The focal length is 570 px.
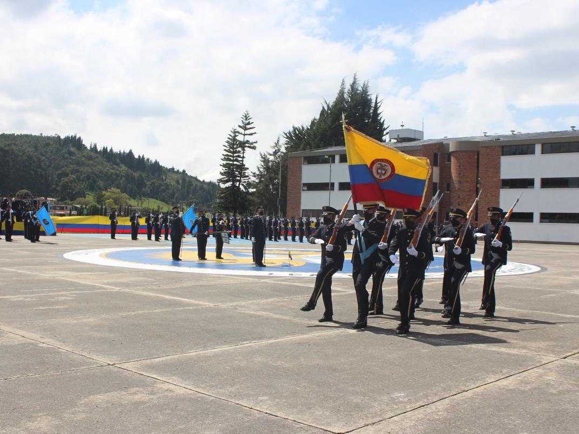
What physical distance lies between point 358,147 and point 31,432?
9.15 m

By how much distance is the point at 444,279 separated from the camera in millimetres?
11116

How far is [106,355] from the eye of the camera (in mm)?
6579

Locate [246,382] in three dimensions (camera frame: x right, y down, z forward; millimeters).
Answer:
(-432, 1643, 5691)

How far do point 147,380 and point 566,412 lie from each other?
3.85 metres

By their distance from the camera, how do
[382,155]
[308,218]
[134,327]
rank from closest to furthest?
[134,327], [382,155], [308,218]

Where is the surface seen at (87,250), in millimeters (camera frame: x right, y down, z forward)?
(-8383, 1387, 23615)

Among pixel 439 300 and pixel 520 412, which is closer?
pixel 520 412

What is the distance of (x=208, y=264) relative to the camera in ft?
62.3

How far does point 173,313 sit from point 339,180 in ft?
188

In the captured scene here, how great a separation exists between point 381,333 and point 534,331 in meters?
2.43

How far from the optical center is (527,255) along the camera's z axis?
97.8 feet

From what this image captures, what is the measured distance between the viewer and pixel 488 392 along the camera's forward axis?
5.53m

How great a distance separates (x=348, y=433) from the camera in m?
4.38

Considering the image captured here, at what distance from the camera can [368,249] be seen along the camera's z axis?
29.7 ft

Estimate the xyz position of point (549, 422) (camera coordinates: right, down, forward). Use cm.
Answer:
(211, 167, 471)

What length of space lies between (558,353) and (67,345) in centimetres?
616

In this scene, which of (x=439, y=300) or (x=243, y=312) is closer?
(x=243, y=312)

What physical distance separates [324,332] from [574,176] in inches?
1977

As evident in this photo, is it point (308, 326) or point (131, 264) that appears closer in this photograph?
point (308, 326)

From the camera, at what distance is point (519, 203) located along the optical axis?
176 feet

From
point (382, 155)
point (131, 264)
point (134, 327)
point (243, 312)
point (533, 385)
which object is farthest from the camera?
point (131, 264)

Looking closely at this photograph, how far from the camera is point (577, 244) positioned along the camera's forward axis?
5073cm
